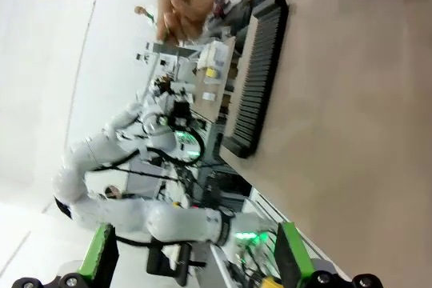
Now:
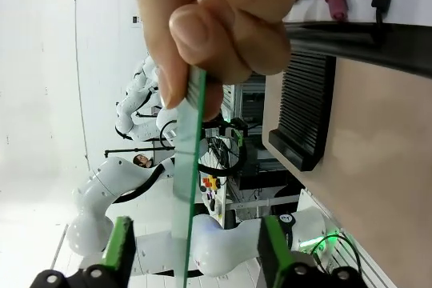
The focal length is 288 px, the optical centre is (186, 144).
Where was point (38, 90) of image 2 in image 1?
[33, 98]
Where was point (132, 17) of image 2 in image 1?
[136, 53]
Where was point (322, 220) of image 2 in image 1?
[257, 221]
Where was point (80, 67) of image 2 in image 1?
[77, 87]
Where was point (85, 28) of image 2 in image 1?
[91, 52]
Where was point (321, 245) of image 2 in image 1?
[254, 241]
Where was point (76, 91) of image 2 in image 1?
[68, 108]
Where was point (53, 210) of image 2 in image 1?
[19, 212]
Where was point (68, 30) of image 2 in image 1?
[76, 49]
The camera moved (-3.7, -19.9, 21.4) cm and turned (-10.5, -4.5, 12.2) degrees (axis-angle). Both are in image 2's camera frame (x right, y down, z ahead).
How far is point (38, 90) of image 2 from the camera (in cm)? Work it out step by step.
Same point in image 1: (33, 98)
Lens distortion: too large to triangulate
Depth by eye ≈ 452.4 cm
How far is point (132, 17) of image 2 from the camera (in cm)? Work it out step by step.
Same point in image 1: (136, 53)
Lens distortion: too large to triangulate
Depth by eye ≈ 433.2 cm
